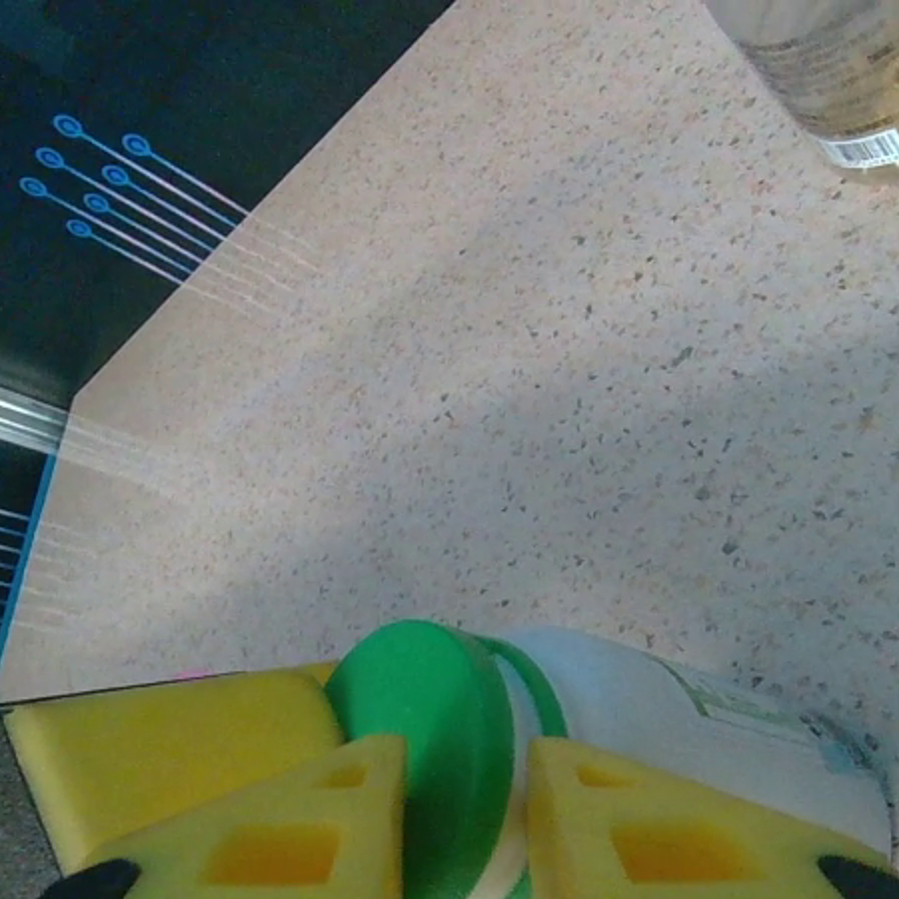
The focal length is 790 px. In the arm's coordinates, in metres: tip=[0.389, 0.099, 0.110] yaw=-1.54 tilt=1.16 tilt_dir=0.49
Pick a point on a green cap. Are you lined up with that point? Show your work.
Green cap: pixel (416, 680)
Spot straight below the gripper: (474, 777)
Offset right in the image: about -0.007 m
Offset up in the image: about 0.012 m
Image right, in the arm's axes = (cos(yaw), sin(yaw)) = (cos(-1.54), sin(-1.54)) = (0.031, -1.000)
Image up, in the arm's axes = (-sin(yaw), cos(yaw)) = (1.000, 0.031)
Move = offset right * image right + offset up * image up = -0.007 * (0.031, -1.000) + 0.012 * (1.000, 0.031) = (0.012, 0.007) m
Target = tip + move = (0.389, 0.099) + (0.012, 0.007) = (0.401, 0.106) m
Length of the move = sqrt(0.012^2 + 0.007^2) = 0.014 m
Lined up (within 0.02 m)? 0.014 < 0.02, so yes
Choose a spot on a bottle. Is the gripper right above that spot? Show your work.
Bottle: pixel (896, 84)
Spot straight below the gripper: (474, 777)
Offset right in the image: about 0.060 m
Offset up in the image: about 0.137 m
Image right, in the arm's axes = (cos(yaw), sin(yaw)) = (cos(-1.54), sin(-1.54)) = (0.031, -1.000)
Image up, in the arm's axes = (-sin(yaw), cos(yaw)) = (1.000, 0.031)
Move = offset right * image right + offset up * image up = 0.060 * (0.031, -1.000) + 0.137 * (1.000, 0.031) = (0.139, -0.056) m
Target = tip + move = (0.389, 0.099) + (0.139, -0.056) = (0.528, 0.043) m
Length of the move = sqrt(0.139^2 + (-0.056)^2) = 0.150 m
Lined up (within 0.02 m)? 0.150 >= 0.02, so no
